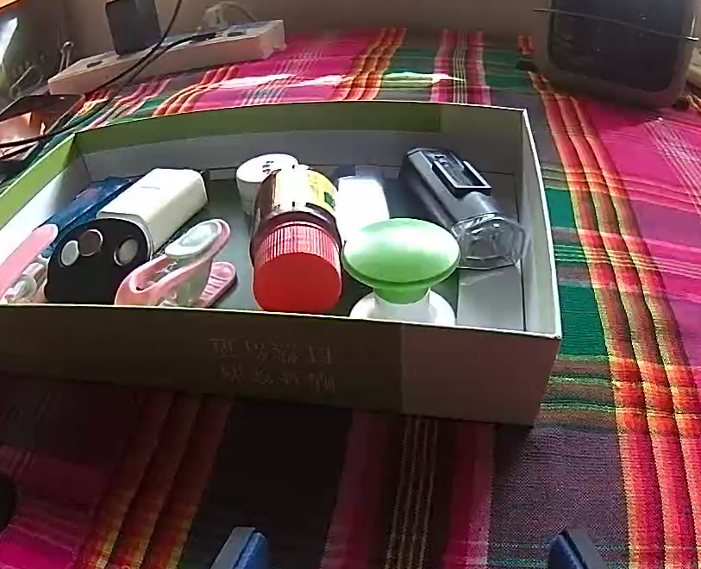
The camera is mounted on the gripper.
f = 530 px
range to the spot at pixel (603, 303): 0.173 m
camera-nearest of the spot at pixel (654, 15) and the spot at pixel (551, 415): the spot at pixel (551, 415)
distance from camera to the spot at pixel (373, 455): 0.134 m
the spot at pixel (450, 414) depth (from camera): 0.138 m
true distance the spot at pixel (412, 461) to the spot at pixel (373, 455): 0.010 m
the spot at pixel (412, 461) or the spot at pixel (39, 71) nearer camera: the spot at pixel (412, 461)
